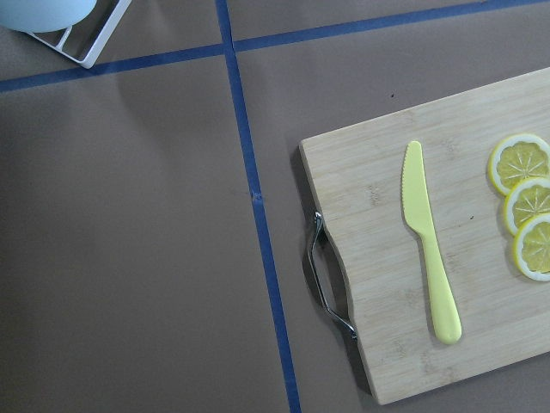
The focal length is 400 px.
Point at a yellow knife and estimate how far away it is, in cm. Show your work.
Position in the image: (430, 241)
Edges: (405, 150), (448, 343)
Size in the image = sqrt((448 - 405)**2 + (343 - 150)**2) = 198 px
Real size ~ 17.0 cm
Distance = focal length * real size / size in the image = 400 * 17.0 / 198 = 34.3 cm
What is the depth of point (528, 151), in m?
0.35
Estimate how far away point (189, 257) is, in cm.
35.0
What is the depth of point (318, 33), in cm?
36.0
